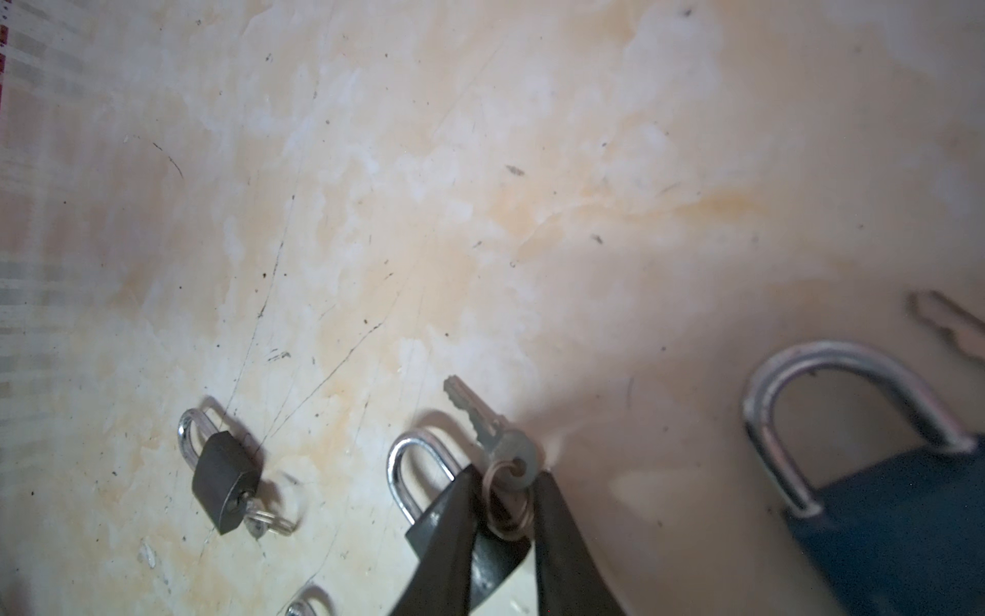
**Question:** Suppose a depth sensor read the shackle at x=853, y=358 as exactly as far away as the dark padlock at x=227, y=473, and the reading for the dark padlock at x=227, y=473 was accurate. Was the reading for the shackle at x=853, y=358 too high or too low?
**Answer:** too high

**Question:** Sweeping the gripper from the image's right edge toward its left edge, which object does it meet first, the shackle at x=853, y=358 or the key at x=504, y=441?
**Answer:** the shackle

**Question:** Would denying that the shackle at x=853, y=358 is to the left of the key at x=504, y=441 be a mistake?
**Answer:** no

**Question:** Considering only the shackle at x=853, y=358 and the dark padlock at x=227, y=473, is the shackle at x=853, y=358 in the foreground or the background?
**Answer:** the foreground

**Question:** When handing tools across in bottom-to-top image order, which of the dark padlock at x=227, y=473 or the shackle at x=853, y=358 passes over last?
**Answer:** the shackle

